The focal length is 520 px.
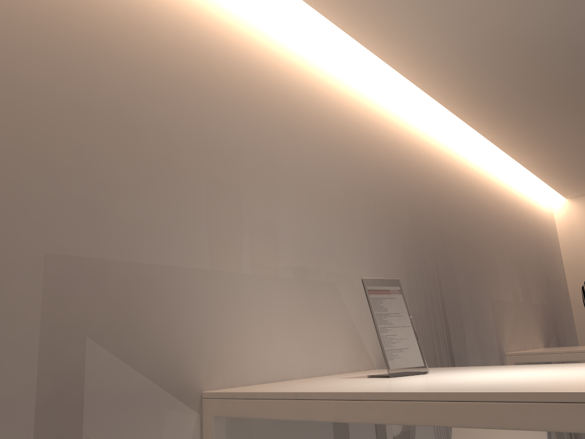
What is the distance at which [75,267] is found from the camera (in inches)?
51.7

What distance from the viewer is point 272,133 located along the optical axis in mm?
2054

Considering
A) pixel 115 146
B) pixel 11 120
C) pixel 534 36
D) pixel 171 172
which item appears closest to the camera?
pixel 11 120

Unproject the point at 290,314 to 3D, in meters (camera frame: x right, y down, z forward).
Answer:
(-0.01, 0.35, 1.92)

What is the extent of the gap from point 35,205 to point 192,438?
0.77 m

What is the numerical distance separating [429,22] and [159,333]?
1812 millimetres

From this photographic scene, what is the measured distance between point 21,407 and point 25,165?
1.86 ft

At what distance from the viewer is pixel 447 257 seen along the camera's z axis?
315 centimetres

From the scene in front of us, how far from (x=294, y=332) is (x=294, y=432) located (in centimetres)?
34

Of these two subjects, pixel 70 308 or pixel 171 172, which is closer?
pixel 70 308

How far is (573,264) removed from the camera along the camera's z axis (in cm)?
543

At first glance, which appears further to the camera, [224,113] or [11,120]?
[224,113]

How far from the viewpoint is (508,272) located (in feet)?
13.1

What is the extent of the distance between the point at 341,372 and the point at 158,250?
973mm

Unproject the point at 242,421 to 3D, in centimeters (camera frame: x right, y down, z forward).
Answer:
(-16, 64, 163)

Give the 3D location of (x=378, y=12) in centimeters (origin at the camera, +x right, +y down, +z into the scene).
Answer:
(37, -91, 226)

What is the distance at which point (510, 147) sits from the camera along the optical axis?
3.95m

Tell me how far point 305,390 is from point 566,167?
13.4 feet

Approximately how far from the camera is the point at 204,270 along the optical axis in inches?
64.5

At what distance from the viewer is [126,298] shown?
1.41m

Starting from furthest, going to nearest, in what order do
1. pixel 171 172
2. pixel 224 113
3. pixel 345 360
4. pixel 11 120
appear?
pixel 345 360 > pixel 224 113 > pixel 171 172 > pixel 11 120

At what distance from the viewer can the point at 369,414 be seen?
3.84 ft
